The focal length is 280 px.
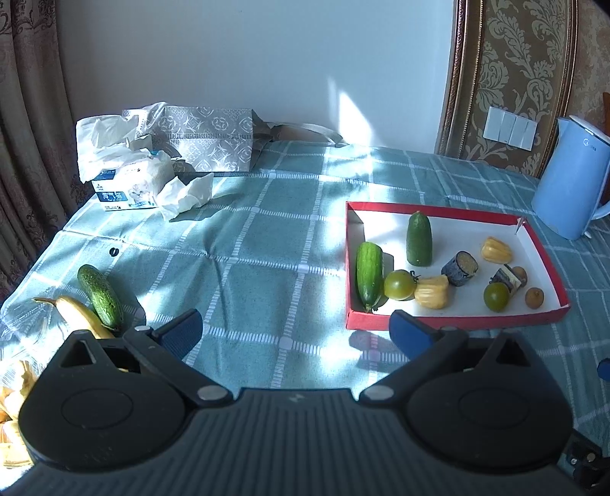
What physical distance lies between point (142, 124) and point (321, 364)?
511 mm

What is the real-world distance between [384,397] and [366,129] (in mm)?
782

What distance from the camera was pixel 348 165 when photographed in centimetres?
53.7

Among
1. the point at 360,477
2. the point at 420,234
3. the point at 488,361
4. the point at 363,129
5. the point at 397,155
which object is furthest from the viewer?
the point at 363,129

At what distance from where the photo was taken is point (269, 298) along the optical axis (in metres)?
0.31

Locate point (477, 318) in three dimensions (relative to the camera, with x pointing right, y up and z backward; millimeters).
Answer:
(187, -79, -243)

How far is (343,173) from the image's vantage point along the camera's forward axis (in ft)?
1.68

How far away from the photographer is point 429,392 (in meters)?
0.06

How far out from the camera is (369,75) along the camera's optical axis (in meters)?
0.62

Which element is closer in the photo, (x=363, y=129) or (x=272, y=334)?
(x=272, y=334)

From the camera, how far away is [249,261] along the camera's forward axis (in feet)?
1.16

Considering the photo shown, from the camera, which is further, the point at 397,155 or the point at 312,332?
the point at 397,155

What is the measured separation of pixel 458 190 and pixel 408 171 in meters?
0.11

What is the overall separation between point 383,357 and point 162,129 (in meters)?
0.52

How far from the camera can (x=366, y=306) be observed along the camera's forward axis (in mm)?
283

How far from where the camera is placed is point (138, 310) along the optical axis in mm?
296

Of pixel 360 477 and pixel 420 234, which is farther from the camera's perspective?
pixel 420 234

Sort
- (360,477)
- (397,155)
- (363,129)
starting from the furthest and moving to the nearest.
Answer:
(363,129)
(397,155)
(360,477)

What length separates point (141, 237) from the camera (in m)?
0.39

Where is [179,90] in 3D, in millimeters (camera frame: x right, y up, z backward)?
(-349, 455, -716)

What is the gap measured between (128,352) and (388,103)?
77.4 centimetres

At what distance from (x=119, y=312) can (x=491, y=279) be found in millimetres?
440

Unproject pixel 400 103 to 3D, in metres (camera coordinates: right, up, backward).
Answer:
(0.279, 0.368, -0.656)
